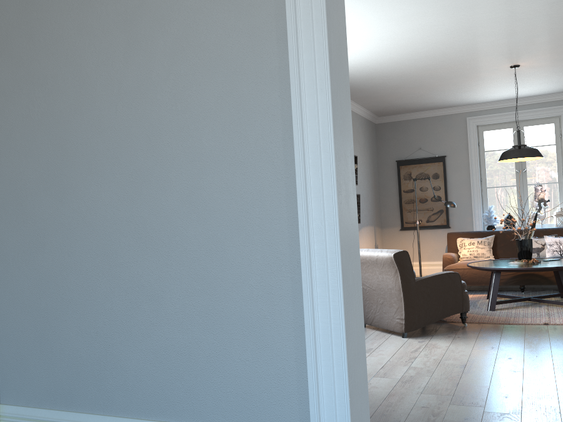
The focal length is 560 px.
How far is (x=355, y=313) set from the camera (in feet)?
6.39

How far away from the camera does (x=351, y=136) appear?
2.04 metres

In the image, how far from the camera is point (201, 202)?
208 centimetres

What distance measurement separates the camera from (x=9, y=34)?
2.49m

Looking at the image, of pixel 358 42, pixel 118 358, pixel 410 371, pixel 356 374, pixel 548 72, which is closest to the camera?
pixel 356 374

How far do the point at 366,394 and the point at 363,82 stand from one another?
5253mm

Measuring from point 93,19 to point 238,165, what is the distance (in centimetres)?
91

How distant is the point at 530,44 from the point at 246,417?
504 centimetres

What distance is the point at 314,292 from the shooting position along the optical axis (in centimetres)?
187

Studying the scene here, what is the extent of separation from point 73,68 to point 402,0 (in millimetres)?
2804

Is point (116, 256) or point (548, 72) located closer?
point (116, 256)

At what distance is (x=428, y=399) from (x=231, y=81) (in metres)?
2.28

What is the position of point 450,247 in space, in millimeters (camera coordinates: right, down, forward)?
(2461, 534, 8061)

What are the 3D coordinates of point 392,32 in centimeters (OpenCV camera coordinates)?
(99, -159, 495)

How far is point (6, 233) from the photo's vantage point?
2498mm

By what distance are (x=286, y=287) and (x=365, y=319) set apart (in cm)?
375

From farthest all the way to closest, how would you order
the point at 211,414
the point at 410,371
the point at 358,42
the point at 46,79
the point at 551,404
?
1. the point at 358,42
2. the point at 410,371
3. the point at 551,404
4. the point at 46,79
5. the point at 211,414

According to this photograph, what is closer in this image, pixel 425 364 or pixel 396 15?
pixel 425 364

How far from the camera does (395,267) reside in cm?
497

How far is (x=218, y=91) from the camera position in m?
2.05

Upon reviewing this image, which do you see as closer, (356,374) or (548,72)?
(356,374)

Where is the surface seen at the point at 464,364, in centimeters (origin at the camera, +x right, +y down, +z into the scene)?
(133, 111, 401)

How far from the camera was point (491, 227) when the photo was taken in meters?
8.26
